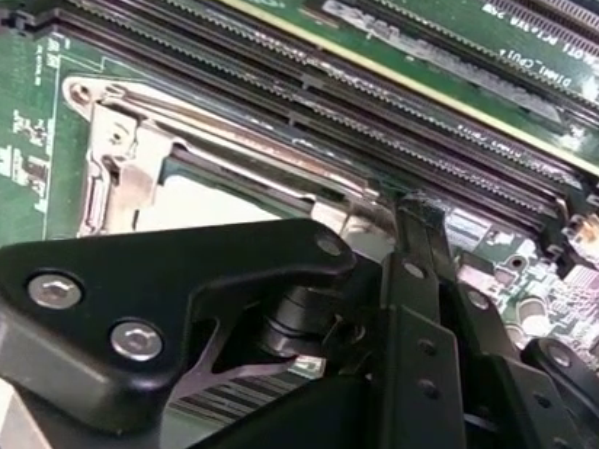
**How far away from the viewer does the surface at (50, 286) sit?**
about 3 in

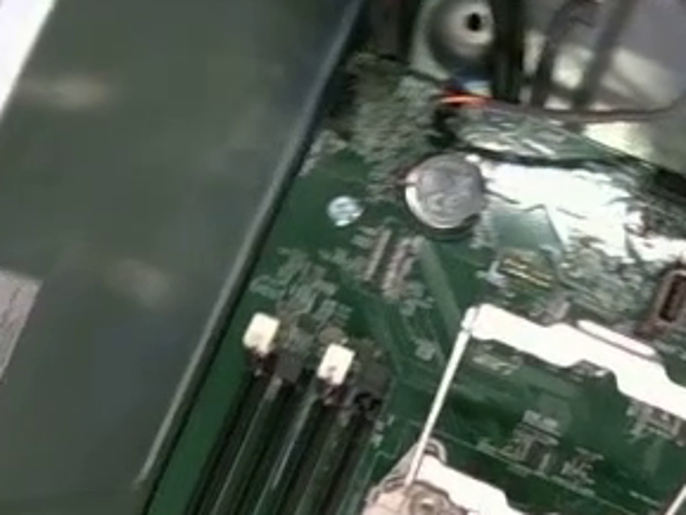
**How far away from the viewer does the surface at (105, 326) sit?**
about 8 in

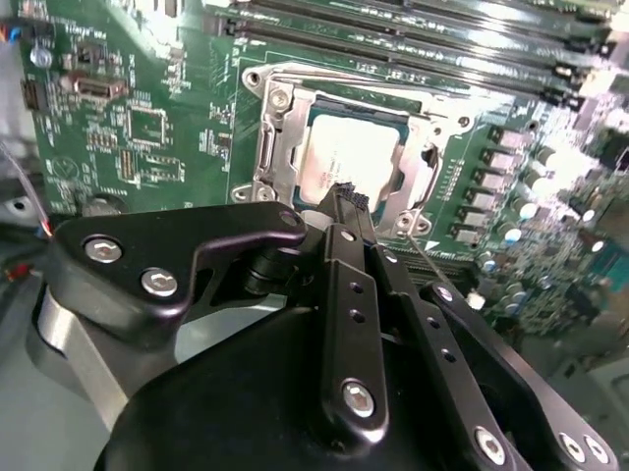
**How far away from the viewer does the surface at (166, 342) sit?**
about 3 in

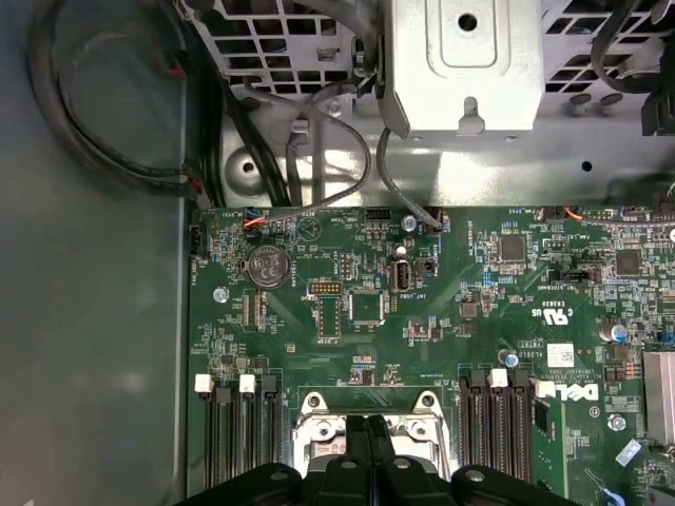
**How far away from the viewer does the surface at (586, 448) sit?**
about 8 in

